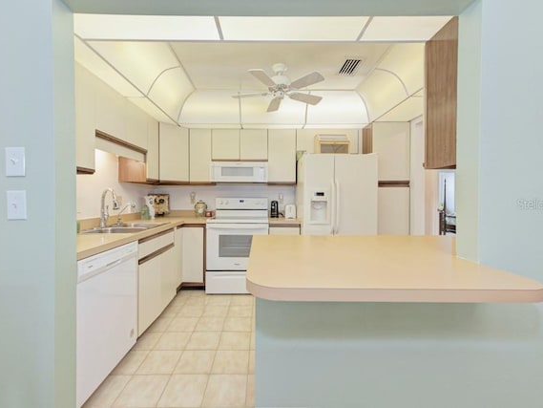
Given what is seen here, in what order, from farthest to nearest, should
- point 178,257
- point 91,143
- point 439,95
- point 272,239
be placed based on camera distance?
point 178,257, point 91,143, point 272,239, point 439,95

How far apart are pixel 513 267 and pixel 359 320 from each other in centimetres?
62

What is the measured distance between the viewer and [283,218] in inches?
155

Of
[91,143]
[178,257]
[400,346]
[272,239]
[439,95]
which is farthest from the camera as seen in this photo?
[178,257]

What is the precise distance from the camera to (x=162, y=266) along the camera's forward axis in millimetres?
2823

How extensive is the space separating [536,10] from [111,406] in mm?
2718

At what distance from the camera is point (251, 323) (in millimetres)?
2701

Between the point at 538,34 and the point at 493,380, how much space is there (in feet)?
4.20

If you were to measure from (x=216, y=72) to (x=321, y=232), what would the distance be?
2.05 meters

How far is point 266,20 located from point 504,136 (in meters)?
1.44

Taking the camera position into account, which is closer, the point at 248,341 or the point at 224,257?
the point at 248,341

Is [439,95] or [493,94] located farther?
[439,95]

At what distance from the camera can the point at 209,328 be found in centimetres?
260

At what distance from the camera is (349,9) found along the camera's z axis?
120cm

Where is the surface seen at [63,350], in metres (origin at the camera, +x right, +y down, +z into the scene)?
(-0.83, 0.58, 1.15)

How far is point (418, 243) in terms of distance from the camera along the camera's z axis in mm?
1581

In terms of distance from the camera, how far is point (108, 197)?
2.88m

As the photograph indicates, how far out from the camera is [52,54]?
1.08m

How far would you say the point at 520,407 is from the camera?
3.53 feet

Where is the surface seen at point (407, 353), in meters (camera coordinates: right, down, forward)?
(0.49, 0.54, 1.06)

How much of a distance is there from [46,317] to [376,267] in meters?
1.24

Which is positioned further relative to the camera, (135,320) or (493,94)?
(135,320)

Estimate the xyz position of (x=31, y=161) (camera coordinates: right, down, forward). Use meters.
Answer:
(-0.90, -0.16, 1.08)
